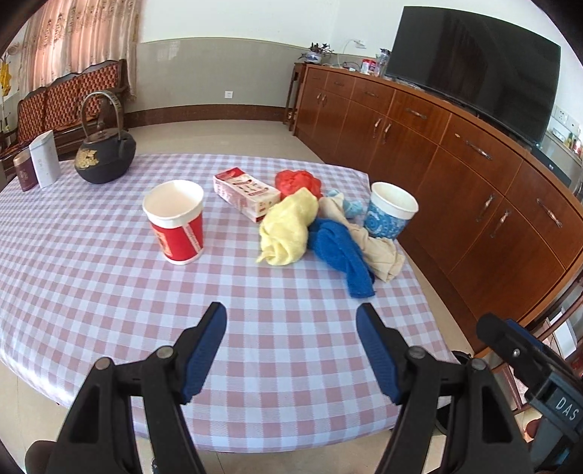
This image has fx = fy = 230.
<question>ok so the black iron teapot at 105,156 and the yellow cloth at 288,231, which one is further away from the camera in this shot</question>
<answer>black iron teapot</answer>
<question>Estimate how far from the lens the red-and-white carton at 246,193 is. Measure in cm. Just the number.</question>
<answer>32.4</answer>
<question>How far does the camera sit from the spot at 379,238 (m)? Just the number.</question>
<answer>0.305</answer>
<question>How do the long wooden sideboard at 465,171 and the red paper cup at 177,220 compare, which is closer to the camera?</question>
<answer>red paper cup</answer>
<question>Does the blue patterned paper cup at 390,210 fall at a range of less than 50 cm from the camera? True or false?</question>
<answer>True</answer>
